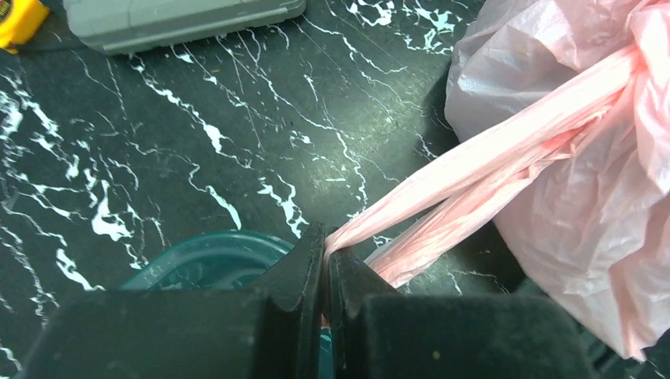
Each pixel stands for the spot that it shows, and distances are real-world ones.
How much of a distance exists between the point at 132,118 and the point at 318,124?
6.83 inches

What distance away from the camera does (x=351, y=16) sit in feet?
1.043

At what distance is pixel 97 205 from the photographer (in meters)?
0.308

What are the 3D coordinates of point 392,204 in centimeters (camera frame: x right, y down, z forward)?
(2.1, 0.4, 11.4)

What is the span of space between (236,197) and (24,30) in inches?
9.78

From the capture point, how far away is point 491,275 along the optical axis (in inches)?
11.51

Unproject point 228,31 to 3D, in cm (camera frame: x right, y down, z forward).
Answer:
(-8.9, -14.3, 30.3)

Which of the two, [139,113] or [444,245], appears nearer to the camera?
[444,245]

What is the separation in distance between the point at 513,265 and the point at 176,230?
0.296 meters

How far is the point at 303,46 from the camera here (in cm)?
31.7

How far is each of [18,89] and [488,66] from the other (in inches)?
15.97

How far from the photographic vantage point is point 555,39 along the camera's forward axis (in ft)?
0.524

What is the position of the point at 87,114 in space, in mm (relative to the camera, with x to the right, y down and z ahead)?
(-226, -73, 315)

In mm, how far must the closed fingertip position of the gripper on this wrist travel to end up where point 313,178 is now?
159

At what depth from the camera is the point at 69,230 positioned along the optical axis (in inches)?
12.03

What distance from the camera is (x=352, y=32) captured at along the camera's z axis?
1.038ft

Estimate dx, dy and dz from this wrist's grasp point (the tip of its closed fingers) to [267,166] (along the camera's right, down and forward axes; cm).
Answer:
(-5.3, -4.2, 15.8)

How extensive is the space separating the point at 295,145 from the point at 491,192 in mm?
213

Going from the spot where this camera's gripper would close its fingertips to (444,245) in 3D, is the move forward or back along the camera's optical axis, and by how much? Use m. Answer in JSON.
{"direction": "back", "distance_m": 0.029}

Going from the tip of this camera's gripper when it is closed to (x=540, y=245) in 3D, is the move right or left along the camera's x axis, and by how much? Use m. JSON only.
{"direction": "right", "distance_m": 0.123}

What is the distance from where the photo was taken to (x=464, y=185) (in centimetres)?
11.6

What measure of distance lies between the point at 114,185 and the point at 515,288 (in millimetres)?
367

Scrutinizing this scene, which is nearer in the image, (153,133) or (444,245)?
(444,245)

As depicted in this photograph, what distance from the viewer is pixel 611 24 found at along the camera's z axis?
0.468 feet
